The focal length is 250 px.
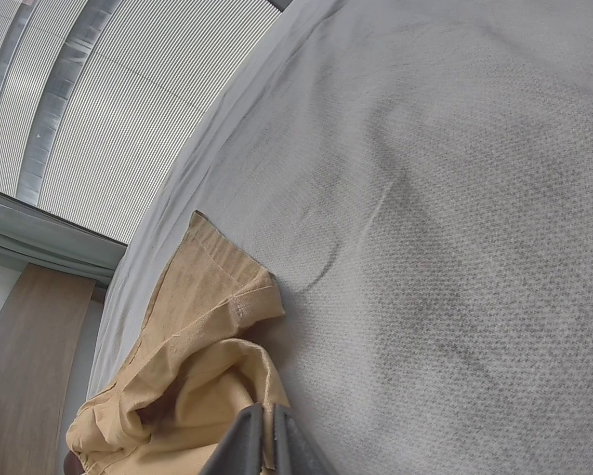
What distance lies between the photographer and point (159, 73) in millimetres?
834

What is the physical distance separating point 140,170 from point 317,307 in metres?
1.170

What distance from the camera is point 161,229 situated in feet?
1.561

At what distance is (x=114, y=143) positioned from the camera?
0.883m

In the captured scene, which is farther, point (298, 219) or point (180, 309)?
point (180, 309)

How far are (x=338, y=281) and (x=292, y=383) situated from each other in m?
0.052

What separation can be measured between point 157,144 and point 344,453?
1.193 m

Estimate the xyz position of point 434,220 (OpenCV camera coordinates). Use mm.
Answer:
(54, -8, 93)

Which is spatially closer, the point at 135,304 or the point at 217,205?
the point at 217,205

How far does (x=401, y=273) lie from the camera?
0.307 feet

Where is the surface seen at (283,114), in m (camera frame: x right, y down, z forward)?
(-0.012, -0.129, 0.253)

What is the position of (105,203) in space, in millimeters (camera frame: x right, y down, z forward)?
(-885, -191, 976)

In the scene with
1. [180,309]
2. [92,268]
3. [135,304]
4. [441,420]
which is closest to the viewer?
[441,420]

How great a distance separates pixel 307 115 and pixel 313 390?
20.6 cm

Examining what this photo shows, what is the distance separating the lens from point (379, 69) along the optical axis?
165 mm

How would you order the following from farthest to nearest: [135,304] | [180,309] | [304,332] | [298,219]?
[135,304], [180,309], [298,219], [304,332]

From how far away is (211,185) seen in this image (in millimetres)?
331

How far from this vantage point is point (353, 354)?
0.301 feet

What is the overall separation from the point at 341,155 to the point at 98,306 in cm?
133.4

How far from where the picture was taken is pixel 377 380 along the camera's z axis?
8.0 cm

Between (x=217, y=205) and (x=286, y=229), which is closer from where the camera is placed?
(x=286, y=229)

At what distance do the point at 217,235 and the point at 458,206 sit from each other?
195mm

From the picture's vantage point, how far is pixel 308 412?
0.092 metres
